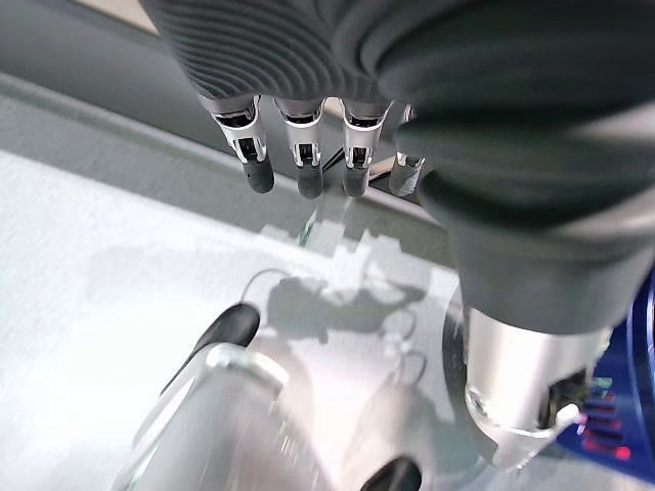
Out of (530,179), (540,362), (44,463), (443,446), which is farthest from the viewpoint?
(443,446)

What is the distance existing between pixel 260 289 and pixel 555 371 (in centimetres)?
55.5

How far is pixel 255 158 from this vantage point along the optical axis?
6.52 inches

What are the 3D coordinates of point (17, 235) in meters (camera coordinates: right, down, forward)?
(-0.495, -0.047, 0.508)

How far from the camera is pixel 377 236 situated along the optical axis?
0.677 meters

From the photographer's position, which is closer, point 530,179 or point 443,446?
point 530,179

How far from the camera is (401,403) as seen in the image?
2.034ft

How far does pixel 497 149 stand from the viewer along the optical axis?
45mm

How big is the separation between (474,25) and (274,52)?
0.041 meters

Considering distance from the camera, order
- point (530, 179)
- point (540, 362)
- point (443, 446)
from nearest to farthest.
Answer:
point (530, 179) → point (540, 362) → point (443, 446)

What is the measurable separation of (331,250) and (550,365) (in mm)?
581

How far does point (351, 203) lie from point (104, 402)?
549 mm

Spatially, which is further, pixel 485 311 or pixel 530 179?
pixel 485 311

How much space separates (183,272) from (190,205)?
4.96 inches

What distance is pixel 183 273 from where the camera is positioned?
56.2 centimetres

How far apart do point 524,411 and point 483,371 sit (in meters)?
0.014

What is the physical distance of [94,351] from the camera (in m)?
0.504

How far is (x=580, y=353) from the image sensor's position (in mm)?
64

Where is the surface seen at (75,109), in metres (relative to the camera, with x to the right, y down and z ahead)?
(-0.453, -0.275, 0.568)

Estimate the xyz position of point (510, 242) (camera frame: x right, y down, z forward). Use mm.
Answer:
(29, -4, 52)

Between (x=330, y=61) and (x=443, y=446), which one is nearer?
(x=330, y=61)

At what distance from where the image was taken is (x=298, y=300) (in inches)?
23.90

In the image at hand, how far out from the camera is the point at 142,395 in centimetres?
51.0
